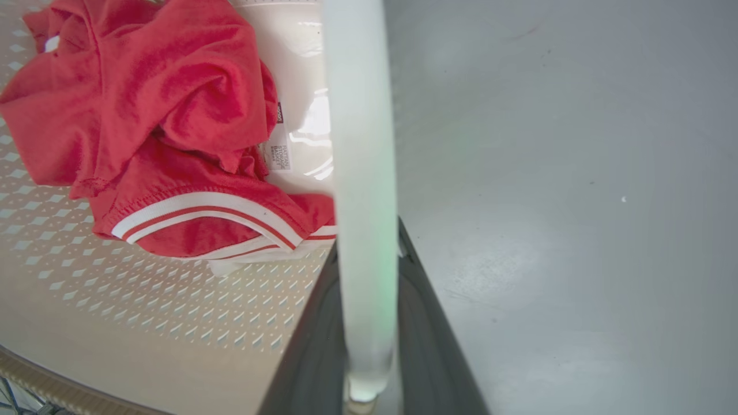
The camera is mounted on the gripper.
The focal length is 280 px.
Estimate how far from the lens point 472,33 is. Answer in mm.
I'd estimate 188 mm.
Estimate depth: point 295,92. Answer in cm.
Maybe 22 cm.
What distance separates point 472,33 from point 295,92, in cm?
13 cm
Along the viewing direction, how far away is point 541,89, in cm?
It's about 19 cm away.
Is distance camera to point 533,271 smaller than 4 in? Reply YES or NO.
NO
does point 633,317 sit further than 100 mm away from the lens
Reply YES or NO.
YES
